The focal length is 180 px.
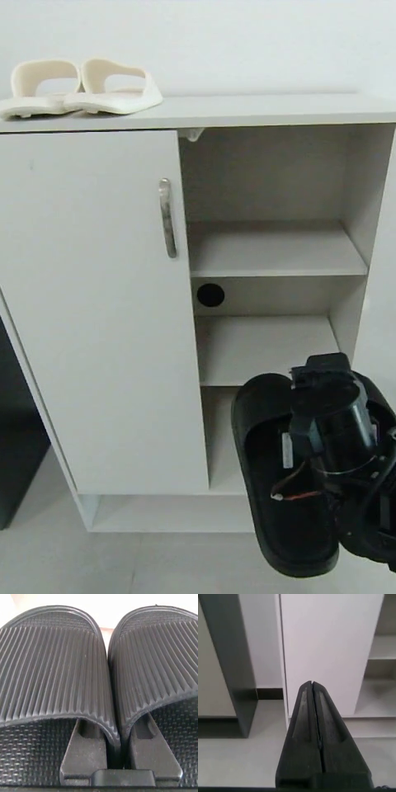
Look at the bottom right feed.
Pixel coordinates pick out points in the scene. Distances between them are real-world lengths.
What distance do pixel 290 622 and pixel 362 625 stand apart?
152 millimetres

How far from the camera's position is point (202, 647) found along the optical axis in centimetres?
40.8

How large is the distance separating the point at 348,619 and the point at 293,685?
202 mm

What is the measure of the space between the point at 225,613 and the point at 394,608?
49.0cm

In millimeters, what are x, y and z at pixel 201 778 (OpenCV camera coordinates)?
(-274, 245, 507)

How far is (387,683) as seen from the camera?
2.052 ft

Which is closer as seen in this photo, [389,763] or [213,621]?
[213,621]

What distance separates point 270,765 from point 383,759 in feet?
1.127

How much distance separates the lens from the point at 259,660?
662 millimetres

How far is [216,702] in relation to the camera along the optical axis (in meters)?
0.505

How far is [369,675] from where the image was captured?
667 mm

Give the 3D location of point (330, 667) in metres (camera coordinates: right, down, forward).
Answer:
(0.082, -0.062, 0.438)

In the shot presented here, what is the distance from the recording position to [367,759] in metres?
0.541

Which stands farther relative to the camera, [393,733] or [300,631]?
[393,733]

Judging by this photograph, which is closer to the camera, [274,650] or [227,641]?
[227,641]

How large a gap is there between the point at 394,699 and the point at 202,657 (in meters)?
0.558

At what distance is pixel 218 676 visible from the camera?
0.453m

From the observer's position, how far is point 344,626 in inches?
14.97

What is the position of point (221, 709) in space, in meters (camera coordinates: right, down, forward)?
(-0.220, 0.049, 0.522)

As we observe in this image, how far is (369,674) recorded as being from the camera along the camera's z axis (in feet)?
2.188

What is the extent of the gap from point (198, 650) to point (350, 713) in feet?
1.400
